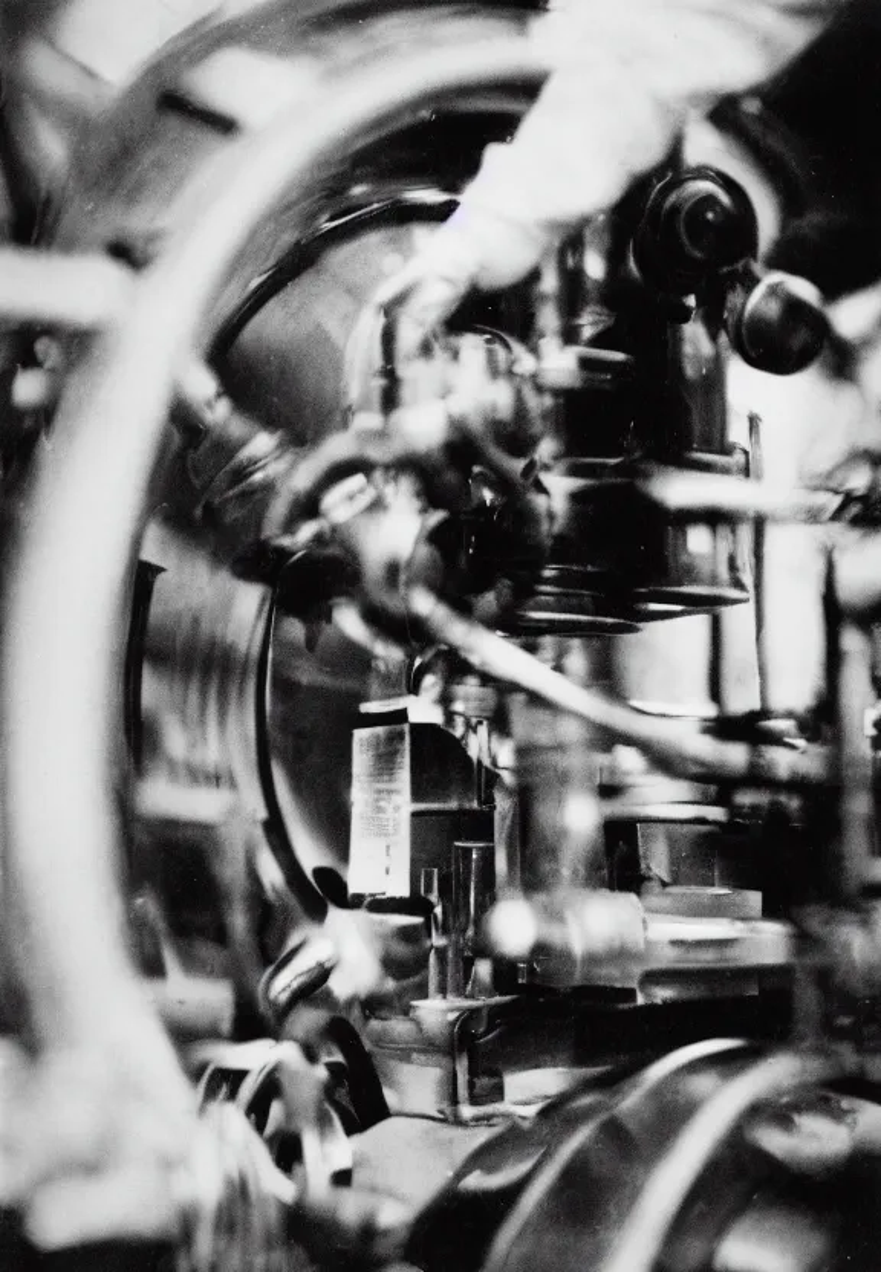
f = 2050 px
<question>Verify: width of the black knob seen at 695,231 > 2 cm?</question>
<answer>yep</answer>
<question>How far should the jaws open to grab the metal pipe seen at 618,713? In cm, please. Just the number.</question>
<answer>1.0</answer>
